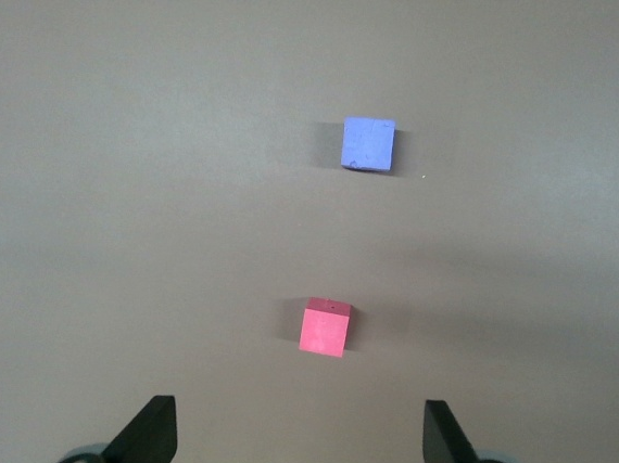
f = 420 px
Is the small pinkish-red matte foam cube seen at (327, 317) too wide relative to a 10cm gripper opening?
1: No
2: Yes
1: No
Is the small purple-blue matte foam cube seen at (368, 138) narrow enough for fingers limited to a 4cm opening?
1: Yes
2: No
2: No
Going by the picture alone, is the small pinkish-red matte foam cube seen at (327, 317) up or down from the small purple-blue matte foam cube seen at (368, 138)? Pick one.
1: down
2: up
1: down
